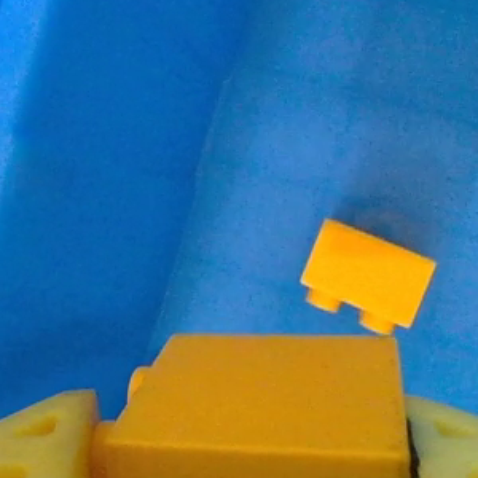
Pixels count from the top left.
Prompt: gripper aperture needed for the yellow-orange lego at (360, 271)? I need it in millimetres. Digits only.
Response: 19

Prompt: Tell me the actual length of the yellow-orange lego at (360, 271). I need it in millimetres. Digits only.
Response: 31

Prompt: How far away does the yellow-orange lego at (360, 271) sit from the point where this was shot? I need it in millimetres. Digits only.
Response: 166

